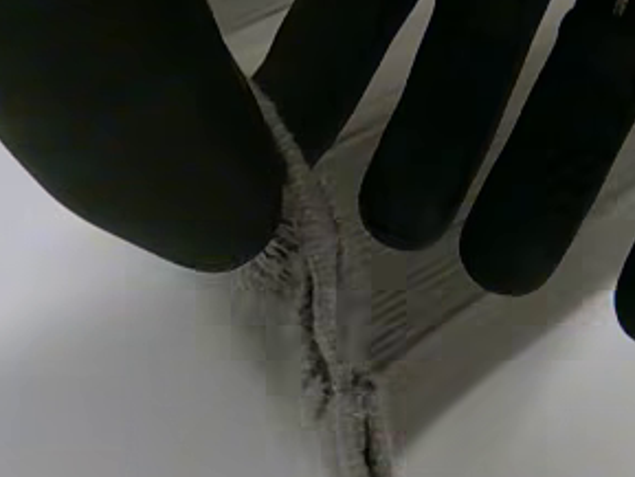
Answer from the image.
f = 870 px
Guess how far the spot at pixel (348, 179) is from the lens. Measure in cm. 20.7 centimeters.
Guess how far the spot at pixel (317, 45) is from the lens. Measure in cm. 12.9 centimeters.
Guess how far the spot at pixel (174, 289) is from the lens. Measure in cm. 19.1 centimeters.
